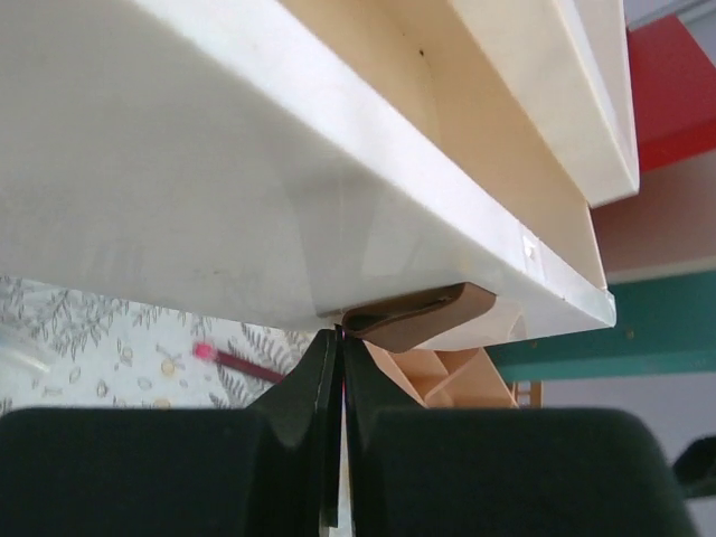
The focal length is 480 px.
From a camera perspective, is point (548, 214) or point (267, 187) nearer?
point (267, 187)

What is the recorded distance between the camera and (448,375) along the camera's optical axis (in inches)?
17.30

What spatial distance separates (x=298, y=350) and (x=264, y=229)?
0.308 meters

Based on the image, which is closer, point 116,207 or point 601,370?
point 116,207

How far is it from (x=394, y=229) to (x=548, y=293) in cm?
6.1

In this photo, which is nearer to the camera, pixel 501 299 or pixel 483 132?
pixel 501 299

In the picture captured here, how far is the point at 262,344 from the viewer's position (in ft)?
1.141

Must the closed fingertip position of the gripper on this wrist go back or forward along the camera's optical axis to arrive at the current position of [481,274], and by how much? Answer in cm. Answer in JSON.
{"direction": "back", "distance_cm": 4.4}

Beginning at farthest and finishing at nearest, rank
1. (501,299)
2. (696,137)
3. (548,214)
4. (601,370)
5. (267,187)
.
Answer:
1. (601,370)
2. (696,137)
3. (548,214)
4. (501,299)
5. (267,187)

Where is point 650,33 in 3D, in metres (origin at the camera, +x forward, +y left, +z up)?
(0.439, -0.265, 0.213)

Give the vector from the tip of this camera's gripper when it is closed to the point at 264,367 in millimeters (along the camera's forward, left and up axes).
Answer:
(192, 61, -50)

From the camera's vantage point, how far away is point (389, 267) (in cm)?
9.8

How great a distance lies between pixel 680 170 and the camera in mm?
414

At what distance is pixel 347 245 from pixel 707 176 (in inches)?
16.89

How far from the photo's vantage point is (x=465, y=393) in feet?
1.636

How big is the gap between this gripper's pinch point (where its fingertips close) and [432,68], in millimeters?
164

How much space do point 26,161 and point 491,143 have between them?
0.699 ft

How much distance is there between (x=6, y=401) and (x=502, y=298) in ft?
0.723

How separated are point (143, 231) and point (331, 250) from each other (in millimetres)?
32

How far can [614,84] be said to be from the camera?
0.233 m

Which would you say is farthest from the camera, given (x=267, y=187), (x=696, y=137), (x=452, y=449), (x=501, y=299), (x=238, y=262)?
(x=696, y=137)

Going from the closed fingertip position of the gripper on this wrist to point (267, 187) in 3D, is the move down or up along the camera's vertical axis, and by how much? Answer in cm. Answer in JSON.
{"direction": "up", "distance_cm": 3.2}

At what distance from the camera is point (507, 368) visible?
490 mm

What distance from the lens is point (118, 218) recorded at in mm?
74

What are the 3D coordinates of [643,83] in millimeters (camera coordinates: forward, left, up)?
(375, -221, 143)

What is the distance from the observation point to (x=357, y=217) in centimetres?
7.7

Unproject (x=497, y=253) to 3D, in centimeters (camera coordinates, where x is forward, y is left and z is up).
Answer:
(9.6, -2.8, 0.3)
